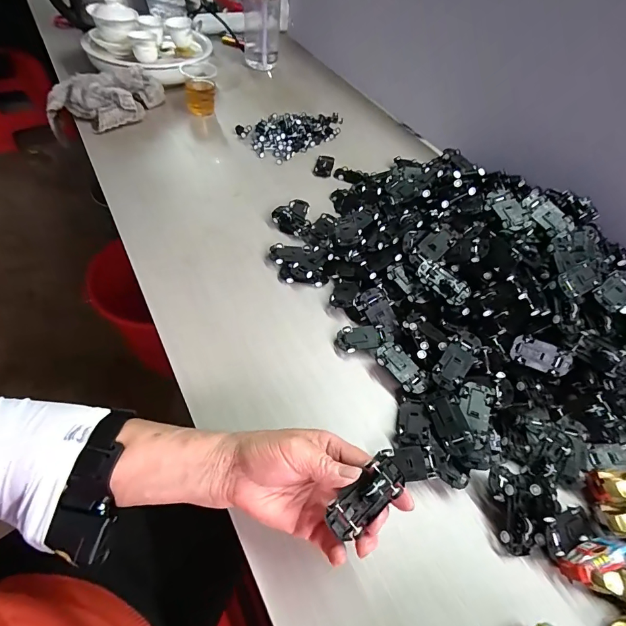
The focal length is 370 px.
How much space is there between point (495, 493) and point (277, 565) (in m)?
0.203

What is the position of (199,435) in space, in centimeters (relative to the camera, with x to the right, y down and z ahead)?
(-9.5, 10.3, 31.4)

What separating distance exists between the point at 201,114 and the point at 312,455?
0.696 m

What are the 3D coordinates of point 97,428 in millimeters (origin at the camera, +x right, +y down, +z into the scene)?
(-173, 93, 299)

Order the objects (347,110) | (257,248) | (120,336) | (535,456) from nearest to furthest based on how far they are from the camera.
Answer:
1. (535,456)
2. (257,248)
3. (347,110)
4. (120,336)

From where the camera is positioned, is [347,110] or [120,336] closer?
[347,110]

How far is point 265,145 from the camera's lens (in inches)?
26.77

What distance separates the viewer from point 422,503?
0.348 meters

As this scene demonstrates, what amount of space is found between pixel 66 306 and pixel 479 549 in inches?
55.88

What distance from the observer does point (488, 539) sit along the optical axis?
13.31 inches

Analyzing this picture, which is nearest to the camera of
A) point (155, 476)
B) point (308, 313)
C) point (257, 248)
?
point (155, 476)

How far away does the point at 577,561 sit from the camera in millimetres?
313

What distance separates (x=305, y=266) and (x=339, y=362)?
5.40 inches

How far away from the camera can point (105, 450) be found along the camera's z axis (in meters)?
0.289

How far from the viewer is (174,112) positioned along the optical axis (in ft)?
2.367

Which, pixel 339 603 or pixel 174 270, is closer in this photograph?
pixel 339 603

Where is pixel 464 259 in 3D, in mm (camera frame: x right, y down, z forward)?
(186, -65, 456)

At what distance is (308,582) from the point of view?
0.304 meters

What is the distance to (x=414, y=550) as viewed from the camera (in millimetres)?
328

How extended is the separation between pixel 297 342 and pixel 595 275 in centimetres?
34.4

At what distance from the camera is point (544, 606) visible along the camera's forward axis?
1.017ft

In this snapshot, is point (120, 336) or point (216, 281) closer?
point (216, 281)

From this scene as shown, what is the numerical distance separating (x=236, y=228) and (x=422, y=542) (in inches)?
17.78
